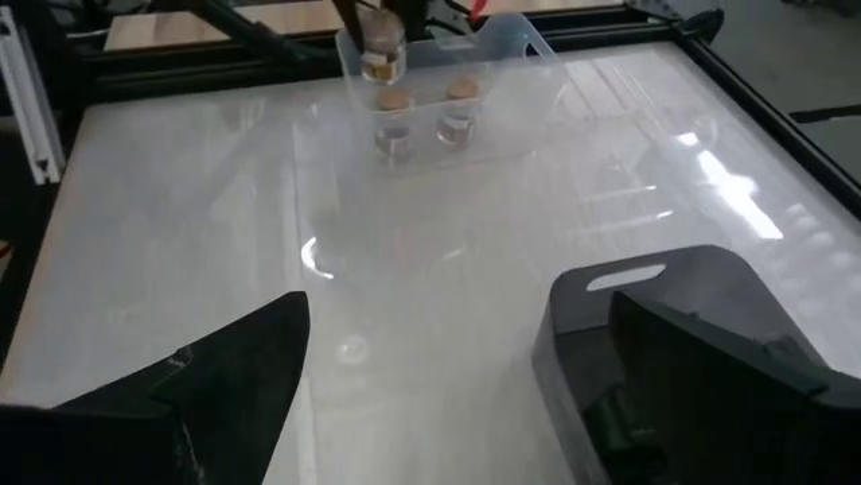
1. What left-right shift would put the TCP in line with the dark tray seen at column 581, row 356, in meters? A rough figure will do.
0.10 m right
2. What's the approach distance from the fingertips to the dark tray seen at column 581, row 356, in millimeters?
169 mm
